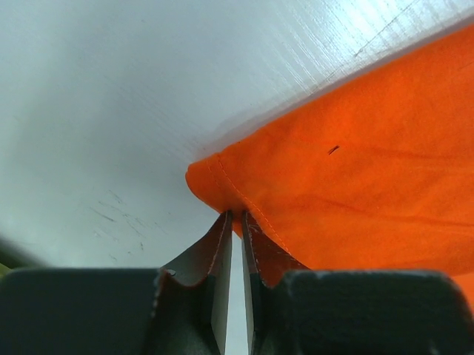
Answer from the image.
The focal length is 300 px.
In order to align with the cloth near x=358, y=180, should the arm translate left or right? Reply in plain English.
To reach the cloth, the hand has to go right.
